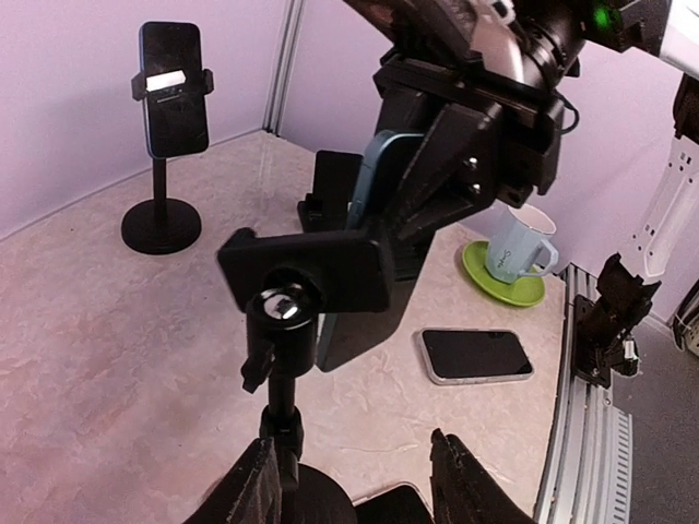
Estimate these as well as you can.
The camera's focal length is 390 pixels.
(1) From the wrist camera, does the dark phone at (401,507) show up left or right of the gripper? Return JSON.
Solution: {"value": "right"}
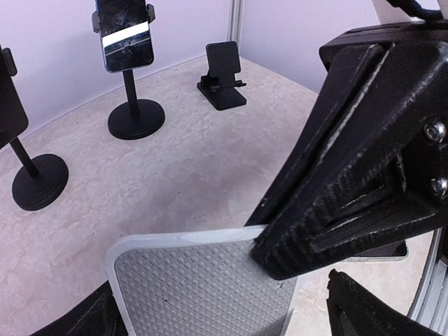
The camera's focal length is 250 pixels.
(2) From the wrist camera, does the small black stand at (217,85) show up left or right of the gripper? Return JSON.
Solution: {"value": "left"}
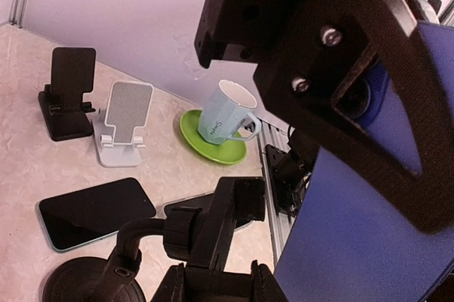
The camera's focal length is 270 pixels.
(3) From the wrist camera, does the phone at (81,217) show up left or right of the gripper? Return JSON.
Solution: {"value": "left"}
